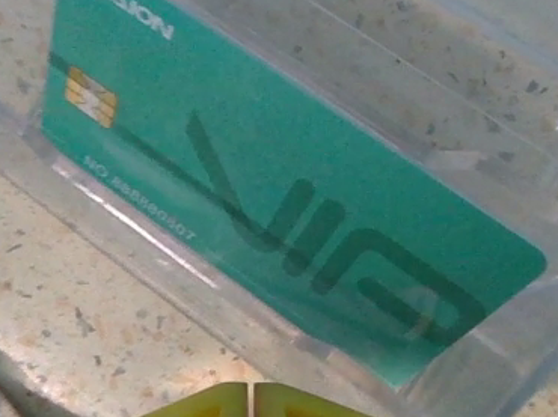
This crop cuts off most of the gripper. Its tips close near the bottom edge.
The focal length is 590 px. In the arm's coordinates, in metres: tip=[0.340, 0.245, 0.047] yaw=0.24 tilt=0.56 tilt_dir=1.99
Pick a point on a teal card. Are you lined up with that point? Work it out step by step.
Teal card: at (284, 234)
Spot straight below the gripper: (267, 369)
Gap right in the image ≈ 0.005 m
Gap up in the image ≈ 0.029 m
Image right, in the arm's axes = (cos(yaw), sin(yaw)) = (cos(0.24), sin(0.24)) = (0.971, 0.238)
Image up, in the arm's axes = (-sin(yaw), cos(yaw)) = (-0.238, 0.971)
Move = gap right × image right + gap up × image up = 0.005 × (0.971, 0.238) + 0.029 × (-0.238, 0.971) = (-0.002, 0.029) m
Goal = tip + move = (0.340, 0.245) + (-0.002, 0.029) = (0.338, 0.274) m
Distance to move = √((-0.002)² + 0.029²) = 0.029 m
Lined up (within 0.02 m)? 0.029 ≥ 0.02, so no
